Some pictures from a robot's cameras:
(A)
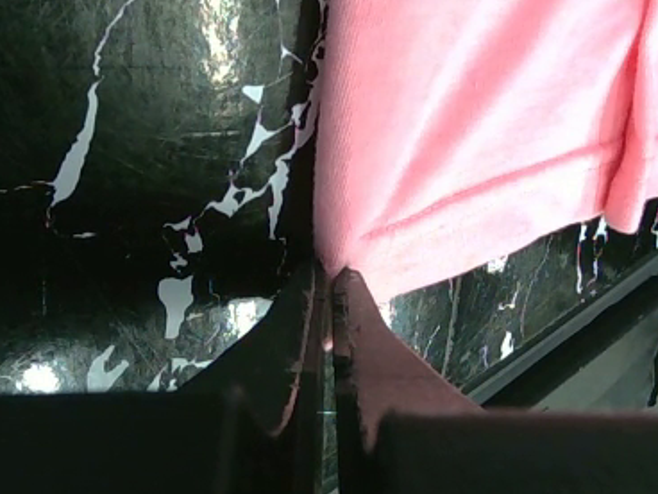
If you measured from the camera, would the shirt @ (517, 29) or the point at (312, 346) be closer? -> the point at (312, 346)
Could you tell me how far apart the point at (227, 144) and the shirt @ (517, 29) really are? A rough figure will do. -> 7 cm
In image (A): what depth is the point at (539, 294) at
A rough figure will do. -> 24 cm
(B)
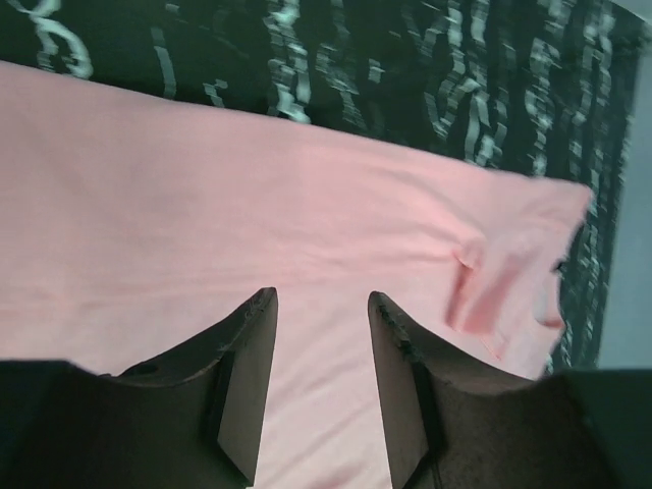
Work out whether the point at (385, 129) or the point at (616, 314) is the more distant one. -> the point at (616, 314)
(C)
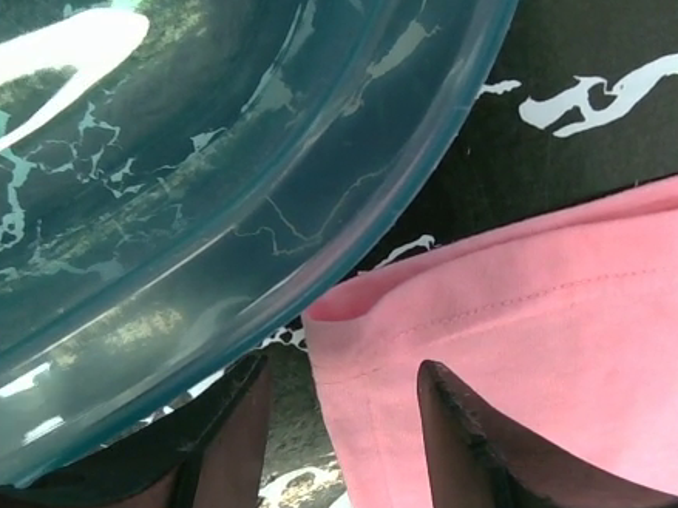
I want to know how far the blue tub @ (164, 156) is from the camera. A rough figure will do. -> 15 cm
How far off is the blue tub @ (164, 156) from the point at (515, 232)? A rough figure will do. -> 9 cm
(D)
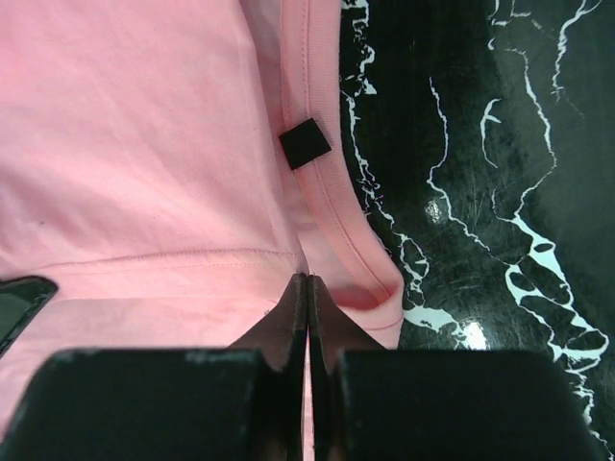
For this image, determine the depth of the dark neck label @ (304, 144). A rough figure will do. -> 16 cm
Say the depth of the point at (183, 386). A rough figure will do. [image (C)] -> 16 cm
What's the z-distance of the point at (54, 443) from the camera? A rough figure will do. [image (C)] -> 16 cm
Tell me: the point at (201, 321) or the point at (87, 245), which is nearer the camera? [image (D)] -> the point at (87, 245)
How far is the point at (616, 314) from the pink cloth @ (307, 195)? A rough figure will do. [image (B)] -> 66 cm
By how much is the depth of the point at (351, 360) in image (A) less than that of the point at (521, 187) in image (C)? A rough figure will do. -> 6 cm
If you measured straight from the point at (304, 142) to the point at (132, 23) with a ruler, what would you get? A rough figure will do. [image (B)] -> 12 cm
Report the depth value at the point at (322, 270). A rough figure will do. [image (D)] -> 19 cm
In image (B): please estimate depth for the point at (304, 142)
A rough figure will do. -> 28 cm
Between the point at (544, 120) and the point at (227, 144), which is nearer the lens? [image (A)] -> the point at (227, 144)
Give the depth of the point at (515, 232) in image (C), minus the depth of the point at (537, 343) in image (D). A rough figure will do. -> -3 cm
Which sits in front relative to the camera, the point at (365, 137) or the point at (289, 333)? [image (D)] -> the point at (289, 333)
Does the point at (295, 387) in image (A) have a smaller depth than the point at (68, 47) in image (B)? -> yes
